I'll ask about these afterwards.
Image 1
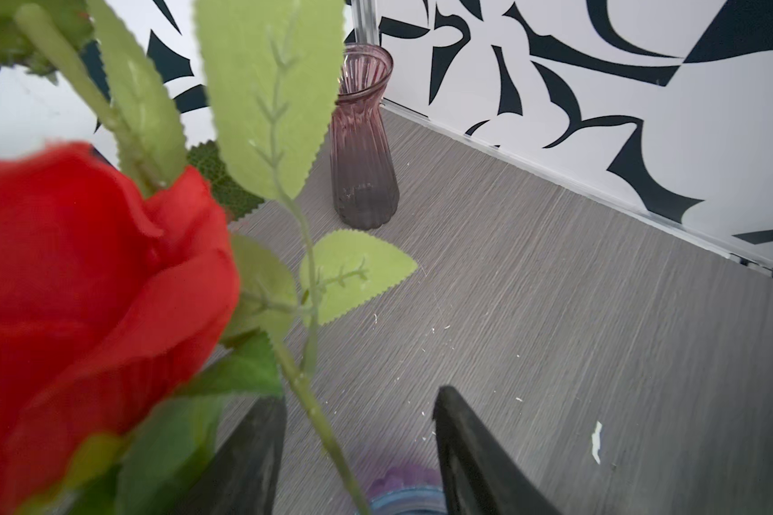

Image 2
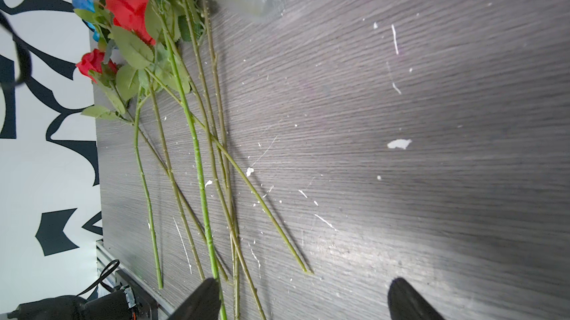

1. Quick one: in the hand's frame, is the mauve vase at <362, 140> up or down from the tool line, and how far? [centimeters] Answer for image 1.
Up 2.1 cm
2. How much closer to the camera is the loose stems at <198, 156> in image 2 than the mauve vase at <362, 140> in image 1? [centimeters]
10.6 cm
